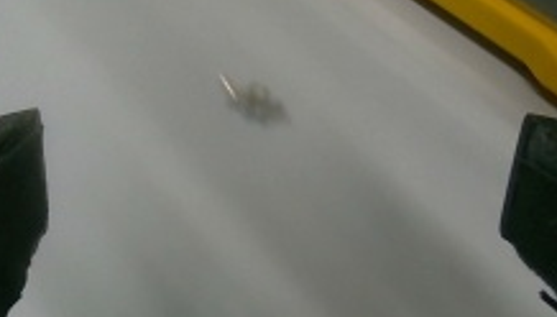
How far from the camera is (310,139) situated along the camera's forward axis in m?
0.222

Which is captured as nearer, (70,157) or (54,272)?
(54,272)

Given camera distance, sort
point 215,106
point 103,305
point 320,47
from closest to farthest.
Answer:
point 103,305
point 215,106
point 320,47

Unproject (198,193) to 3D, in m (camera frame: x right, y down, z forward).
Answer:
(-0.030, 0.013, 0.204)

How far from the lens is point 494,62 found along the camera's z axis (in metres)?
0.252

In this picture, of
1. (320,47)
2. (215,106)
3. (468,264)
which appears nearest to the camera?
(468,264)

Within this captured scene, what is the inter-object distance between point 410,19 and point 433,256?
11.5cm

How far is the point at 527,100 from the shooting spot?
0.797 ft

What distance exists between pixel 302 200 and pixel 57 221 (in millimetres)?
89

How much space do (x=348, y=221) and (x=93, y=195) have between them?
3.67 inches

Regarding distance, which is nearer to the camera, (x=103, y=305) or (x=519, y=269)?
(x=103, y=305)

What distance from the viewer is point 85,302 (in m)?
0.179

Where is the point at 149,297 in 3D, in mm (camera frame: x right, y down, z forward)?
(-43, 46, 183)

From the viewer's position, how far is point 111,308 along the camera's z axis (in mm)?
179

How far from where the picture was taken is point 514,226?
0.316 feet

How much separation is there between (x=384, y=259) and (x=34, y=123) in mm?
142

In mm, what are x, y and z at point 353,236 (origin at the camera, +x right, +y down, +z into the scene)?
(26, 27, 203)

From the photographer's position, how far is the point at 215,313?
0.601 feet

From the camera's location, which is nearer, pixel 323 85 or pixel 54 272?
pixel 54 272

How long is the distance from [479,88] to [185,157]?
12.8 cm

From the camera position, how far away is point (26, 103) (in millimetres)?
215

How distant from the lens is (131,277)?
18.5 cm

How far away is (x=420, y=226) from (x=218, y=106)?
89 mm
